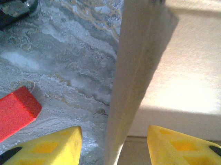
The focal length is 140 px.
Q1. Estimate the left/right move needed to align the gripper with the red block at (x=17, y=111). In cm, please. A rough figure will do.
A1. 8 centimeters to the left

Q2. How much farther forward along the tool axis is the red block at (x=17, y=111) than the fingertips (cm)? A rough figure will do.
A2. around 2 centimeters

